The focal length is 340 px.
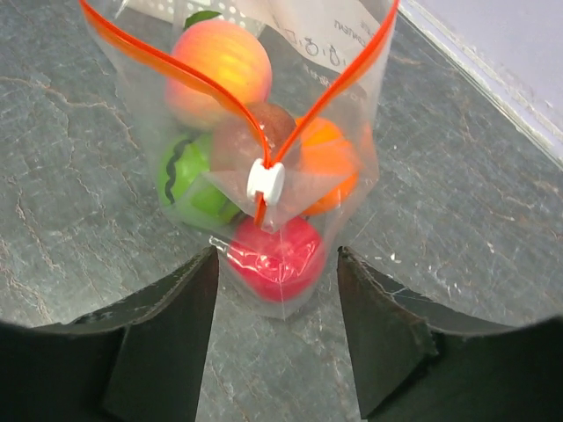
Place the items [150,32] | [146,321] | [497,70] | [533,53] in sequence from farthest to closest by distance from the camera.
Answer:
[497,70]
[533,53]
[150,32]
[146,321]

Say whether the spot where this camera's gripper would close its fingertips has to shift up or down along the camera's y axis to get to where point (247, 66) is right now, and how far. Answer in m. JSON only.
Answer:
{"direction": "up", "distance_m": 0.111}

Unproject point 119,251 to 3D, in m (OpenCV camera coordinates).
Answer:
(-0.147, 0.035, 0.310)

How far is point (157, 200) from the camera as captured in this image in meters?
0.342

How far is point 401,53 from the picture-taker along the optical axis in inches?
22.01

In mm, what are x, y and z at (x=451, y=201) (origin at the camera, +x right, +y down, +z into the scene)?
(208, -13, 417)

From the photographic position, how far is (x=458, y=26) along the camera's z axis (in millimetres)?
588

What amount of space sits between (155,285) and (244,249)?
0.529 feet

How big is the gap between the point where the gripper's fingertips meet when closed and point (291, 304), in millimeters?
179

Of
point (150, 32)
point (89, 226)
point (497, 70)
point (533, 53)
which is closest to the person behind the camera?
point (89, 226)

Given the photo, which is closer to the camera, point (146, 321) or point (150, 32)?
point (146, 321)

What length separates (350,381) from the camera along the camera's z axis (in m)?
0.292

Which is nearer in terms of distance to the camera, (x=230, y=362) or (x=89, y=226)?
(x=230, y=362)

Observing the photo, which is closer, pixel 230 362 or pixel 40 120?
pixel 230 362

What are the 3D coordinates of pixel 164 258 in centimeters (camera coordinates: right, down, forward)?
(-10.7, 4.3, 31.4)

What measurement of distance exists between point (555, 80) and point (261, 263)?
53.9cm

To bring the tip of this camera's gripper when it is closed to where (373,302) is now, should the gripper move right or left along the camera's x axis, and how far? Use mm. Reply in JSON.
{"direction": "right", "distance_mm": 27}

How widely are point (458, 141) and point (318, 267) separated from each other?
1.092 ft

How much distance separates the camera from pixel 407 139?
1.501 feet

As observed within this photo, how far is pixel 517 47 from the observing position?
0.526 m

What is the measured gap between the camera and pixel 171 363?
85 mm

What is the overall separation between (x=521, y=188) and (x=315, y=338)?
1.166ft

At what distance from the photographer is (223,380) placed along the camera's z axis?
0.274 metres

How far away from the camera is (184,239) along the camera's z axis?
0.327 metres

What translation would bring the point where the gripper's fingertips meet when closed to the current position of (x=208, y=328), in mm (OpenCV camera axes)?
(-25, 27, -22)

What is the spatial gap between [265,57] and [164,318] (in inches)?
8.11

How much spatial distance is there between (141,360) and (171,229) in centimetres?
27.4
